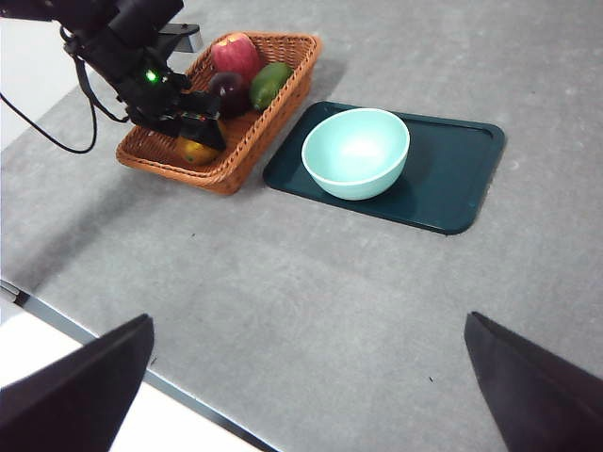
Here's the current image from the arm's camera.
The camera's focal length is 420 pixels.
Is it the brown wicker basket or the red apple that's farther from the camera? the red apple
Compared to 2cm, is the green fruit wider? yep
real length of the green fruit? About 7.5cm, I think.
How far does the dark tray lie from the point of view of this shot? Close to 48.0cm.
